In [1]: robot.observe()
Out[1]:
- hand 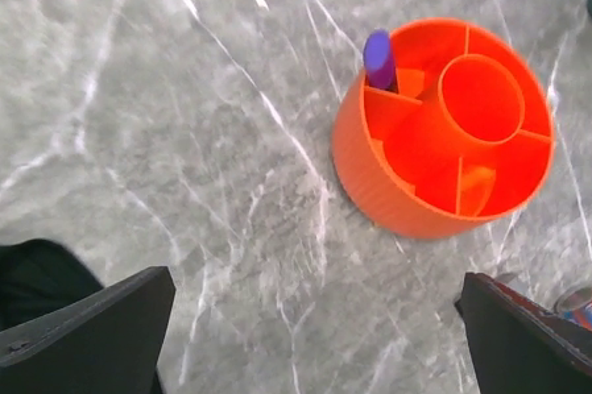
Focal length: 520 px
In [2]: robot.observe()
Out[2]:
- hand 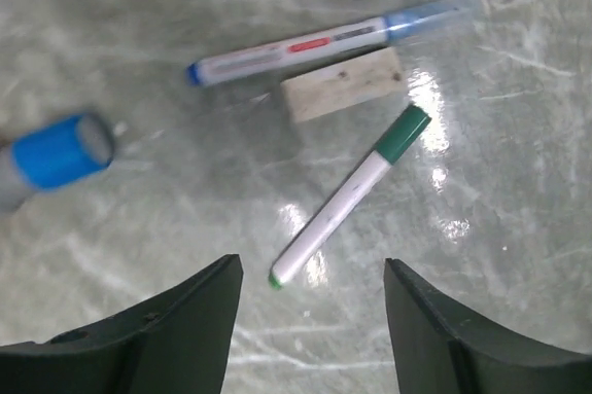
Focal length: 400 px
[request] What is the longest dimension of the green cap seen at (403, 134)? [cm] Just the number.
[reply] 3.0
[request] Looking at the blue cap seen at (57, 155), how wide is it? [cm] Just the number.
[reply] 2.5
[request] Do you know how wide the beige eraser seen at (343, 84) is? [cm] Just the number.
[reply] 2.0
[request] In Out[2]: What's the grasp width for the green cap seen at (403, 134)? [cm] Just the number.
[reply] 1.4
